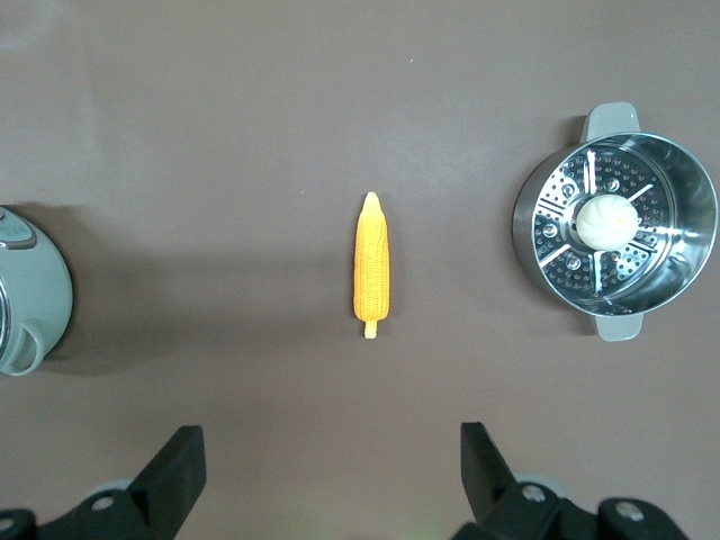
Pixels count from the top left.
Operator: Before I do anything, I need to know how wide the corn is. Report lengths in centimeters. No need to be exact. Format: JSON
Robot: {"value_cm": 5}
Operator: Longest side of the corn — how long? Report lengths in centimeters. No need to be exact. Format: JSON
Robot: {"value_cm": 21}
